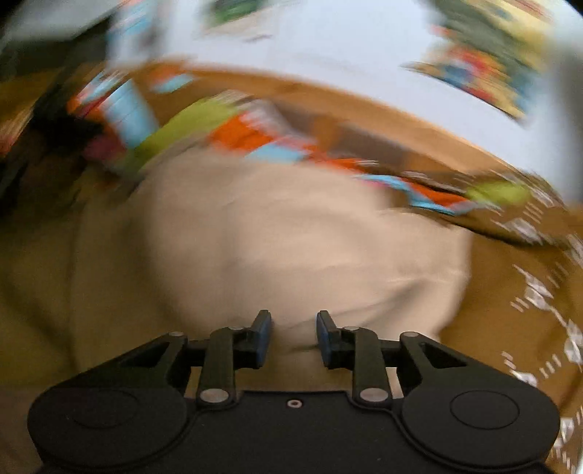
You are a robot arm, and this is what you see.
<question>For point (417,315) and point (332,20), which is farther from the camera?</question>
<answer>point (332,20)</answer>
<question>Is point (157,54) more than 300 millimetres from where the picture was taken?</question>
<answer>yes</answer>
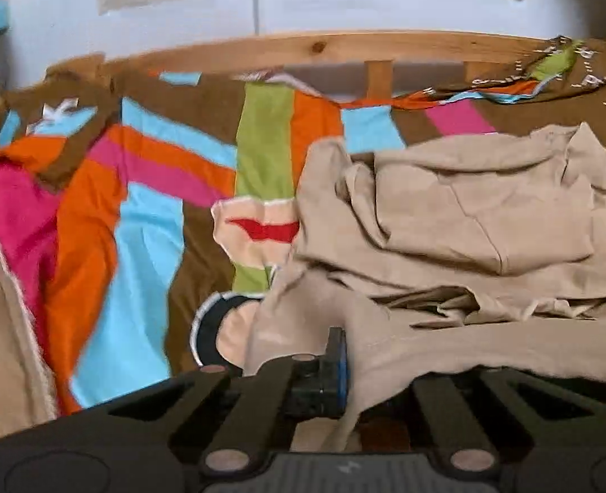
<question>For point (232,392) and point (160,265), which is farther from the camera?</question>
<answer>point (160,265)</answer>
<question>Is point (51,197) more than 200 millimetres from where the picture was taken?</question>
<answer>yes</answer>
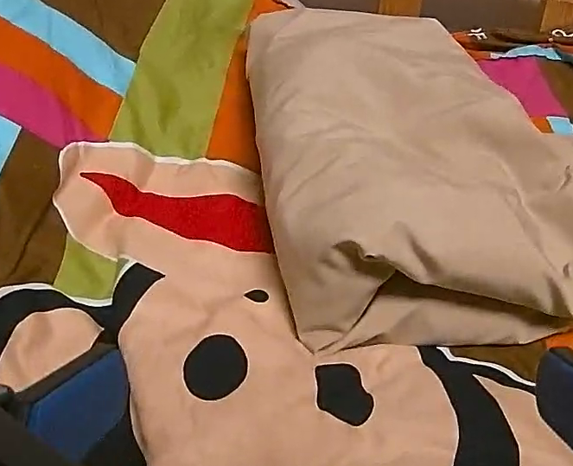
<question>For point (372,90) and point (488,248), which is farther from the camera?</question>
<answer>point (372,90)</answer>
<question>Is point (413,303) more than 200 millimetres from where the picture was taken?</question>
<answer>yes</answer>
